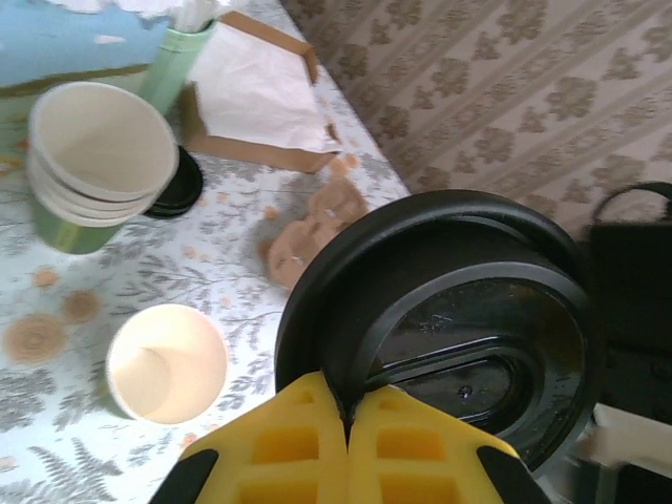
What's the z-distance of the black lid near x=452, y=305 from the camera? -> 8.6 cm
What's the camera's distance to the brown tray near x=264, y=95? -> 56.2 cm
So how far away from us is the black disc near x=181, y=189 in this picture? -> 44.4 cm
